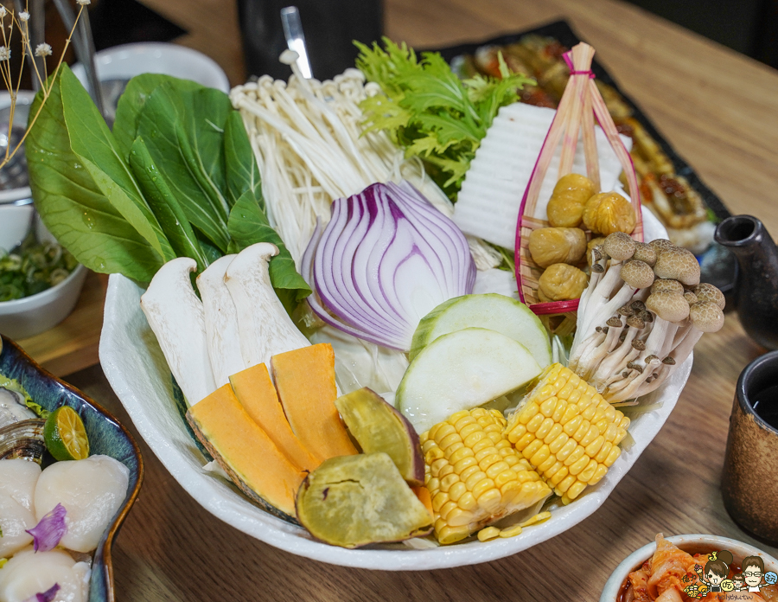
max dimension of the bamboo basket at (569,136)	143 millimetres
the halved red onion at (385,264) span across	82 millimetres
d(the bamboo basket at (569,136), the halved red onion at (385,264))	119 millimetres
the green leafy vegetable at (150,180) distance from the vegetable platter at (374,304)	129 millimetres
distance from camera to the green leafy vegetable at (150,180)	480 millimetres
